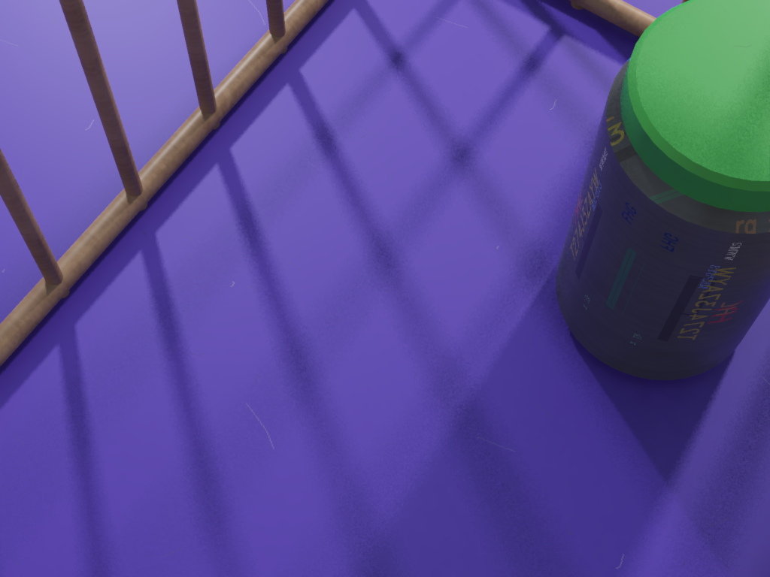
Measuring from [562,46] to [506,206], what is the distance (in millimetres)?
82

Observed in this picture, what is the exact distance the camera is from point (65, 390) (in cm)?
44.1

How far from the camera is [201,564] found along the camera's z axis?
414 mm

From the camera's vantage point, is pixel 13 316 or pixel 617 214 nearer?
pixel 617 214

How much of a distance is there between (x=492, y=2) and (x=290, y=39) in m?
0.089

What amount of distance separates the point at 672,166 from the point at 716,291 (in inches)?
2.32

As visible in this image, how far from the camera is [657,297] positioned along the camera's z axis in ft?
1.264

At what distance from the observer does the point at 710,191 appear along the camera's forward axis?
332 millimetres

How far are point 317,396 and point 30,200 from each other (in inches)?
5.52

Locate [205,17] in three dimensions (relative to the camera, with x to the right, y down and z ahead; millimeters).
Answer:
(-76, -115, 517)

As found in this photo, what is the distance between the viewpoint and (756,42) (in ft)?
1.137

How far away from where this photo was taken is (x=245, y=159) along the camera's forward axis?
0.486 m

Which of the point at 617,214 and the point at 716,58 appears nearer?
the point at 716,58

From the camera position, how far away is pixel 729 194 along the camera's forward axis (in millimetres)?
330

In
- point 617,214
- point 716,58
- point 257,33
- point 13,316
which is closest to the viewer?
point 716,58

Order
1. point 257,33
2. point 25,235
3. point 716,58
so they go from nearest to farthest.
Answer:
point 716,58
point 25,235
point 257,33

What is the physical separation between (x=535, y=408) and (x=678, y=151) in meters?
0.139

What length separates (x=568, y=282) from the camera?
1.414ft

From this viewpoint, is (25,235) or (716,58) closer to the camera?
(716,58)

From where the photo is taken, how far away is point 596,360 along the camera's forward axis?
17.67 inches

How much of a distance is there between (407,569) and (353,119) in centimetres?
18.4

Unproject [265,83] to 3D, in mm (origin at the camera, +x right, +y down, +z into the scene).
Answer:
(-49, -85, 502)

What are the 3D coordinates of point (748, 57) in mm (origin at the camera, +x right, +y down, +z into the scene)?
(103, -65, 344)
